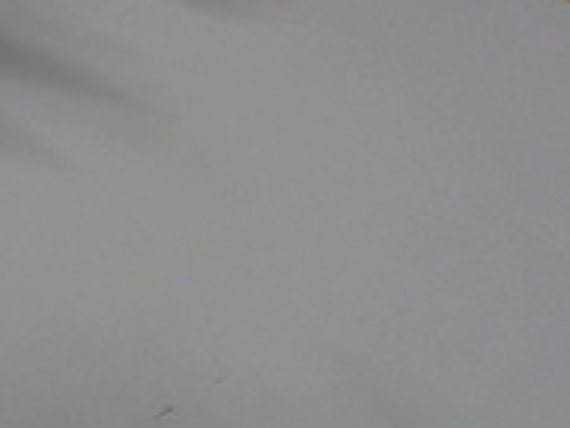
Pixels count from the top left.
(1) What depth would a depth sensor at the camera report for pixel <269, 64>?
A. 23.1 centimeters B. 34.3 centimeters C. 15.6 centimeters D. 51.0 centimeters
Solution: B
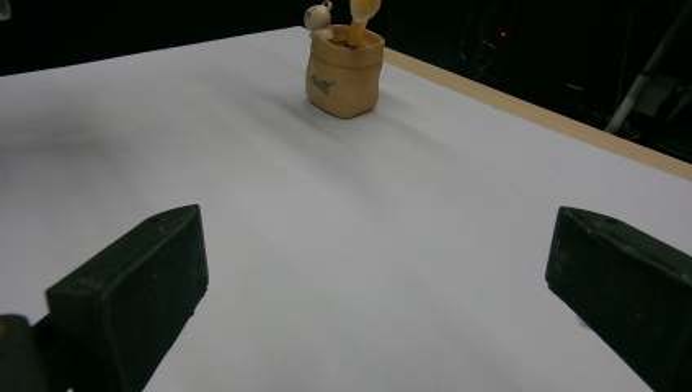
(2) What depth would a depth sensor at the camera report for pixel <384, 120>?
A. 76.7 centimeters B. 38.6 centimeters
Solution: B
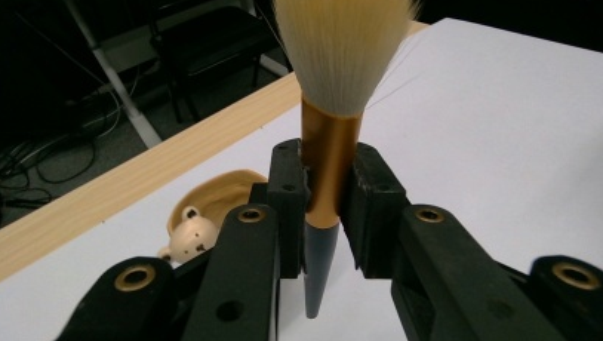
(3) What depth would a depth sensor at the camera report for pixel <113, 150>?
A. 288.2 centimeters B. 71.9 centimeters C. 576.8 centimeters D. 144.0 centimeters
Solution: D
